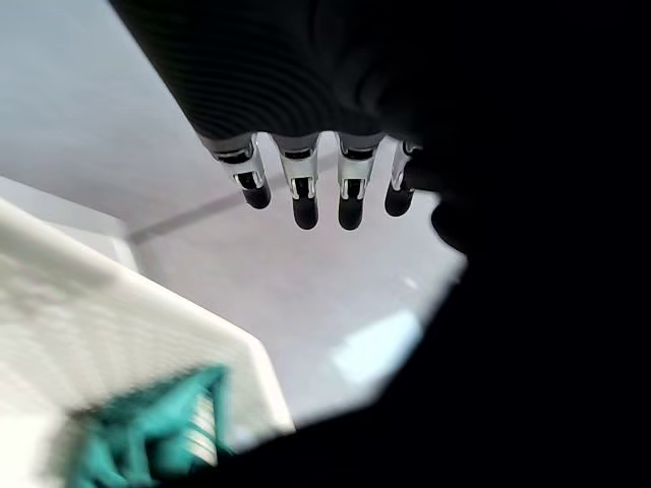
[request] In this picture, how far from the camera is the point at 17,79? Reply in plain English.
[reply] The depth of the point at 17,79 is 44.9cm.
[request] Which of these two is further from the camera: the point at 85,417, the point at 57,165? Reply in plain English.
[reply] Depth comparison of the point at 85,417 and the point at 57,165: the farther is the point at 57,165.
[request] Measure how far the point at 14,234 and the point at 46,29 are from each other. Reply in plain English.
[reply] Taking depth into account, the point at 14,234 and the point at 46,29 are 55.7cm apart.
